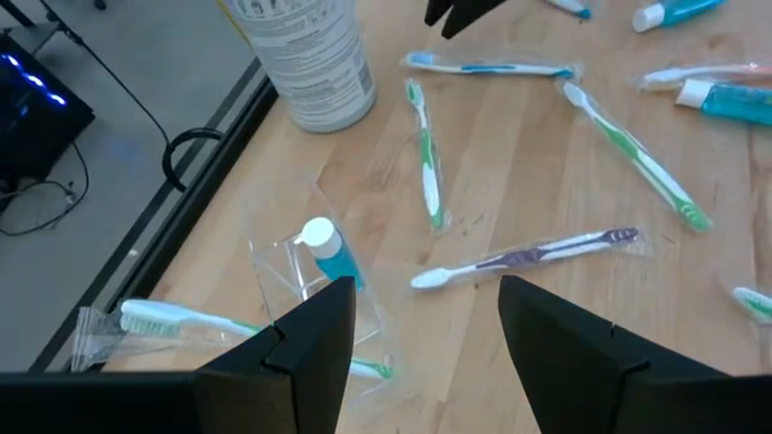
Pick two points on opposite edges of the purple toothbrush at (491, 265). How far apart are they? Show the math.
True span ≈ 18.7 cm
Edge pixels: (411, 284), (638, 231)
Apparent span = √((638 - 411)² + (284 - 231)²) = 233 px
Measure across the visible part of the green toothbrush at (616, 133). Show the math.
True span ≈ 18.4 cm
Edge pixels: (567, 82), (707, 229)
Apparent span = √((707 - 567)² + (229 - 82)²) = 203 px
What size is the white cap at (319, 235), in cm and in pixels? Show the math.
True span ≈ 2.9 cm
Edge pixels: (308, 220), (334, 254)
Apparent span = √((334 - 308)² + (254 - 220)²) = 43 px
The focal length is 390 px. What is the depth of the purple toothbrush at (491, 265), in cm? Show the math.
Distance = focal length · true span / apparent span = 390 · 18.7 / 233 = 31.3 cm
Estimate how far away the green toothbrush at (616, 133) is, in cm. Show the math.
Distance = focal length · true span / apparent span = 390 · 18.4 / 203 = 35.3 cm
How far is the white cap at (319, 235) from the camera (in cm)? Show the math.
Distance = focal length · true span / apparent span = 390 · 2.9 / 43 = 26.3 cm
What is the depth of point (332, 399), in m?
0.083
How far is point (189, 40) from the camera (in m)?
2.242
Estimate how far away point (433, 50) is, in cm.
47.8
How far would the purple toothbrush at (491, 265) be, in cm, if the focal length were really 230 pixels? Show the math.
Distance = focal length · true span / apparent span = 230 · 18.7 / 233 = 18.5 cm
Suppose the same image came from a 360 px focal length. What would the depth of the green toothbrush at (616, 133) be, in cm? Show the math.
Distance = focal length · true span / apparent span = 360 · 18.4 / 203 = 32.6 cm
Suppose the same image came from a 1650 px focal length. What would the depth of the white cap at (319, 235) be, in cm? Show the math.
Distance = focal length · true span / apparent span = 1650 · 2.9 / 43 = 111.3 cm
